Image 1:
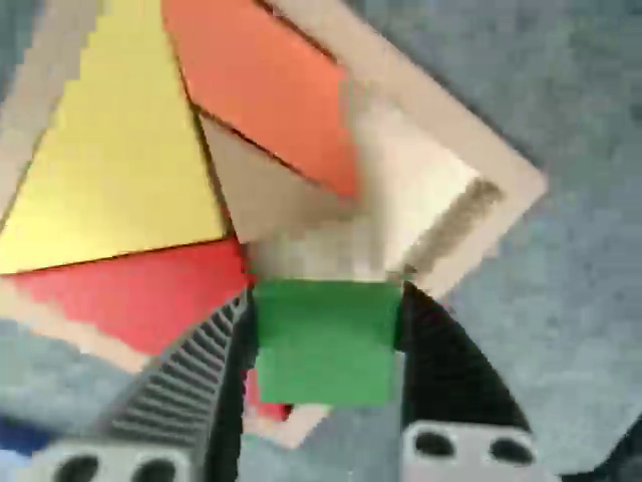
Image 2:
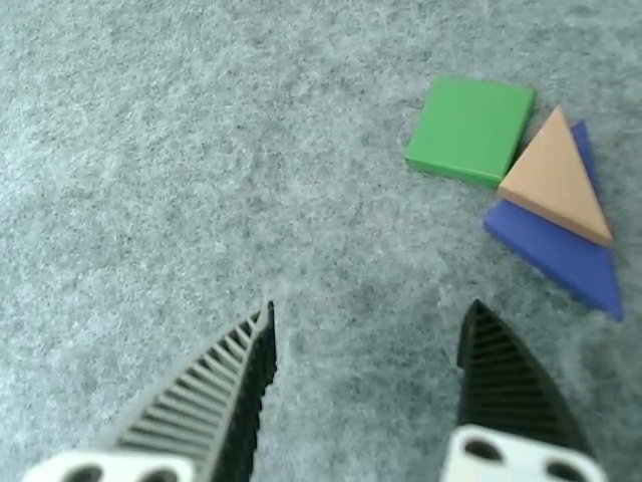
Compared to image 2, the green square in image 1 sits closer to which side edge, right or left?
left
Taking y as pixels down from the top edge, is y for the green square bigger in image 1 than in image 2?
yes
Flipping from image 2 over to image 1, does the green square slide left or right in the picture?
left
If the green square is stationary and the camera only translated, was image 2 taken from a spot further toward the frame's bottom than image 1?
yes
